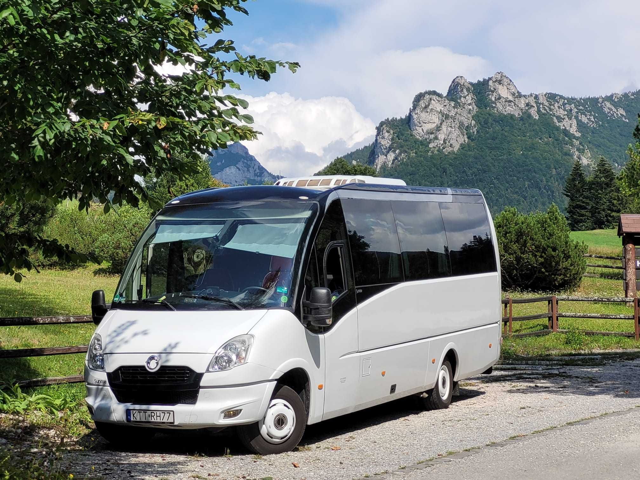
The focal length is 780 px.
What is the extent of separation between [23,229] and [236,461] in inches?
155

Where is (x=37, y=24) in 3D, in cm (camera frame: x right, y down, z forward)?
(-219, -167, 607)

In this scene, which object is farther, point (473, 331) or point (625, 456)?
point (473, 331)

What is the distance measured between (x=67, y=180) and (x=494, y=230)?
24.4 ft

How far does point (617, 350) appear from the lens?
67.2 ft

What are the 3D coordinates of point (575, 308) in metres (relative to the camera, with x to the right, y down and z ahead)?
(10.35, 2.76, 31.66)

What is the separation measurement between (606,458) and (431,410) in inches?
162

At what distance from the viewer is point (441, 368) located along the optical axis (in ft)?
37.2

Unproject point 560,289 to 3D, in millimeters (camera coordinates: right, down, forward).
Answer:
(12165, 2501, 39625)

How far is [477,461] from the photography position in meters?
7.30

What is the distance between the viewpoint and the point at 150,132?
7148 mm

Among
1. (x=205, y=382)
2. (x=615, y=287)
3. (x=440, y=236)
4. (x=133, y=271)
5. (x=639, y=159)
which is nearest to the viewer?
(x=205, y=382)

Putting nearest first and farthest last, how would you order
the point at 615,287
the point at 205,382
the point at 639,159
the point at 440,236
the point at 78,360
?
the point at 205,382, the point at 440,236, the point at 78,360, the point at 615,287, the point at 639,159

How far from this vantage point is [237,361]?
7465 millimetres

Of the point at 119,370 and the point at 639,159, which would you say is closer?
the point at 119,370

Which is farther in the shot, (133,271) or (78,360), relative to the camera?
(78,360)

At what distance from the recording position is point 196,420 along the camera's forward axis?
737 cm

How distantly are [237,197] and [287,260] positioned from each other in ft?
4.05

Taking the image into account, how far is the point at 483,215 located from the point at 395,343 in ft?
13.7

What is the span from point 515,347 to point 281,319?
552 inches

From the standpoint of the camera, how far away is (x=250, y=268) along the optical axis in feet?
27.2

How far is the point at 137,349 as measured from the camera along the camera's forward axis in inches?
300

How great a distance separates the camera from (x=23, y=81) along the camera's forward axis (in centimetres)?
620
